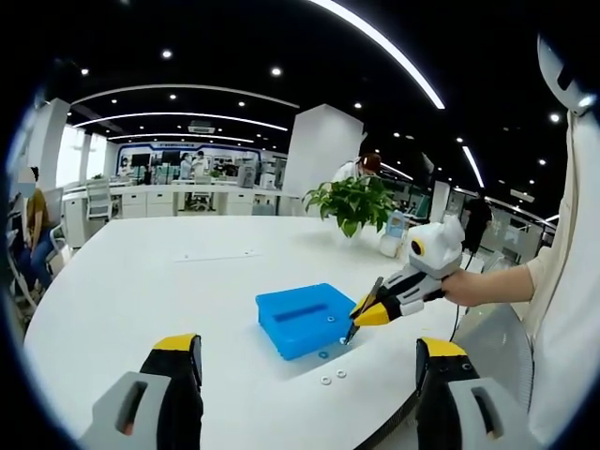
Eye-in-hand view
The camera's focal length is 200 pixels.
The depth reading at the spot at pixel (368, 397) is twenty-one centimetres.
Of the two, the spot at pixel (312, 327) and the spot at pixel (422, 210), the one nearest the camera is the spot at pixel (312, 327).
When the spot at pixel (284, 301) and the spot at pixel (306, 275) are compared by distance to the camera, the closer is the spot at pixel (284, 301).
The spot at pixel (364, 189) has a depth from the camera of seventy-eight centimetres.
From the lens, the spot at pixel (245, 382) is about twenty-one centimetres away.
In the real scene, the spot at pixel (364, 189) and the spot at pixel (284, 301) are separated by sixty centimetres, point to point.
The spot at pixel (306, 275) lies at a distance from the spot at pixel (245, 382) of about thirty-seven centimetres.
